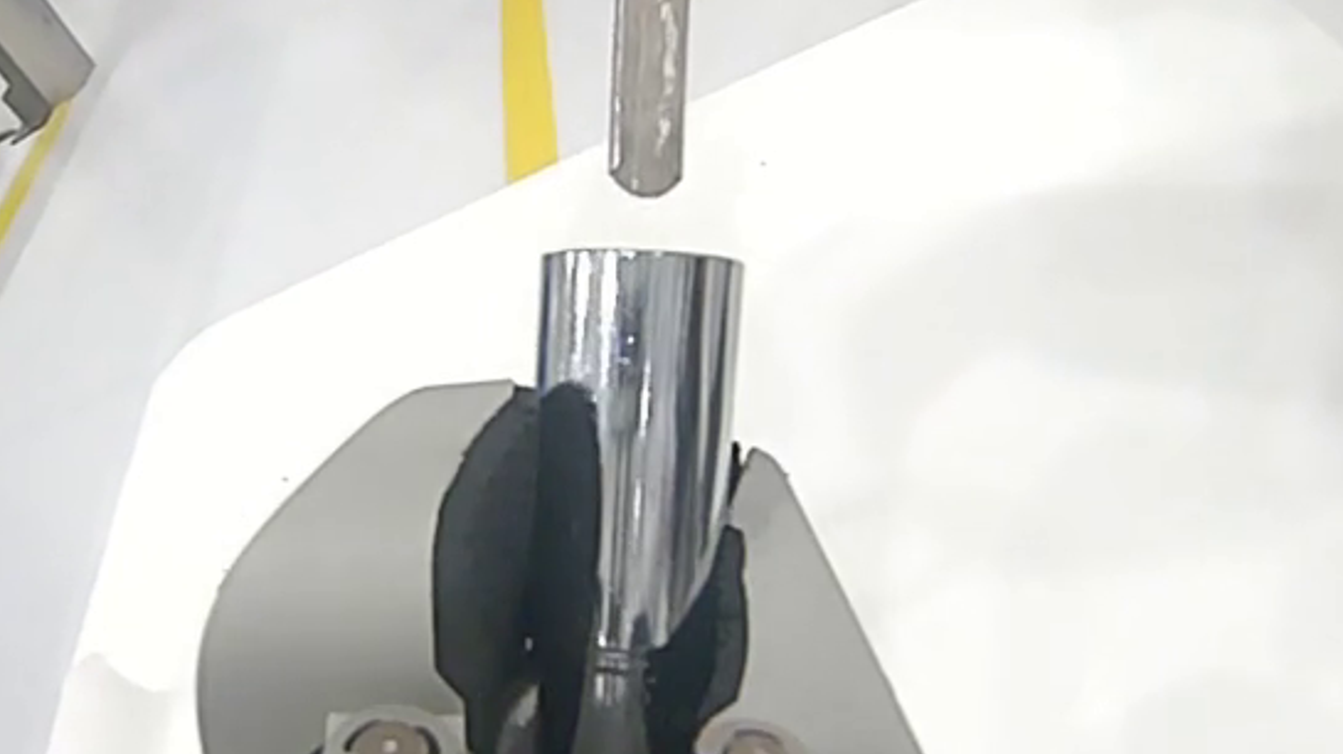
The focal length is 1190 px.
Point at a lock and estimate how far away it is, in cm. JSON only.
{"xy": [641, 341], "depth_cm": 11.5}
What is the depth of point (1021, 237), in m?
0.456
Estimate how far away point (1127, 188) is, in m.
0.445
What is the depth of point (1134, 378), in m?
0.389
